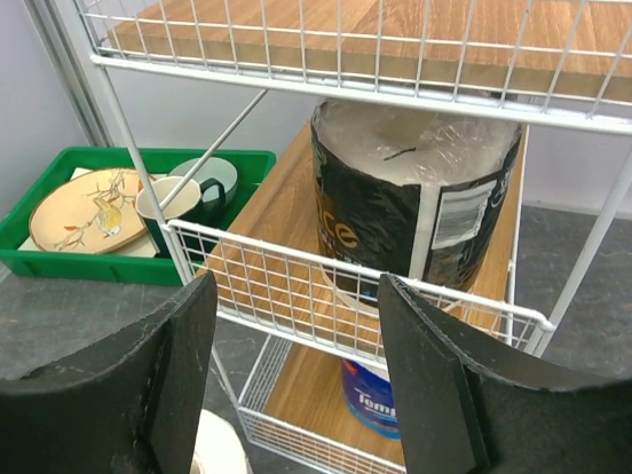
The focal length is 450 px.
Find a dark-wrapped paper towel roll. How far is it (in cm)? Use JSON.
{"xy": [412, 181], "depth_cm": 18.9}
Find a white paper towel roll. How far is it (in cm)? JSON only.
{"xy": [221, 473], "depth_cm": 33.0}
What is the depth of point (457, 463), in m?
0.077
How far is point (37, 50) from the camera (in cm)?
70.9
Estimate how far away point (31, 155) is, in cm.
72.8
